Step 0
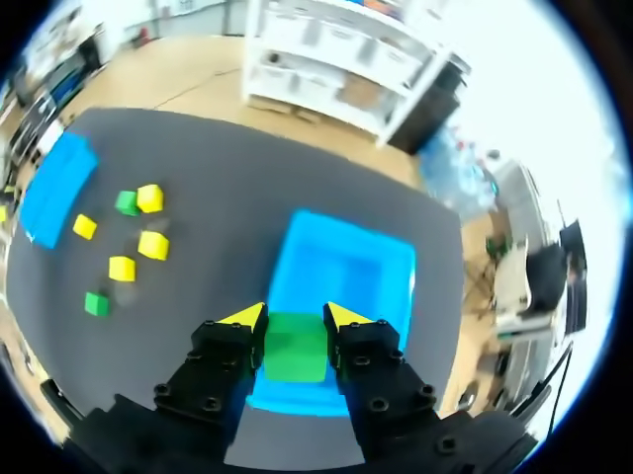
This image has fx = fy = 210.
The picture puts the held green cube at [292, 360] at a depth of 10cm.
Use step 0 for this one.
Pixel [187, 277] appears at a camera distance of 25cm.
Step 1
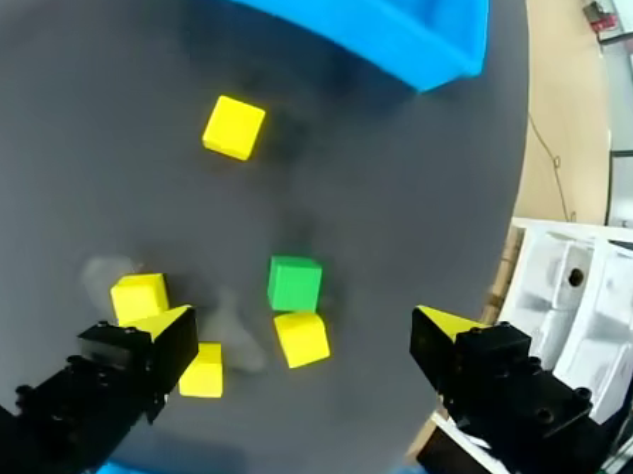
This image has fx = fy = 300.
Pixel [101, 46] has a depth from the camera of 15cm.
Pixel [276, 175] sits 20cm from the camera.
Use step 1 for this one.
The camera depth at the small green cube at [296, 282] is 19cm.
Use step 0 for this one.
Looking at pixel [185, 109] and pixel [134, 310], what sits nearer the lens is pixel [134, 310].
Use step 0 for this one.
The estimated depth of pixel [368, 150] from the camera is 141cm.
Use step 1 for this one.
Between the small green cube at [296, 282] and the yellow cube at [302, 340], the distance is 4cm.
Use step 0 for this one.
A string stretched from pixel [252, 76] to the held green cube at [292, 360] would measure 164cm.
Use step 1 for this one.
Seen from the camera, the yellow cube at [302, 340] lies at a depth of 19cm.
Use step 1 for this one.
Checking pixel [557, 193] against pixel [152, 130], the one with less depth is pixel [152, 130].
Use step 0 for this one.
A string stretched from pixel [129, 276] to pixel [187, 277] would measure 9cm.
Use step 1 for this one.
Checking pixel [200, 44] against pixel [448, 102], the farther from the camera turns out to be pixel [448, 102].
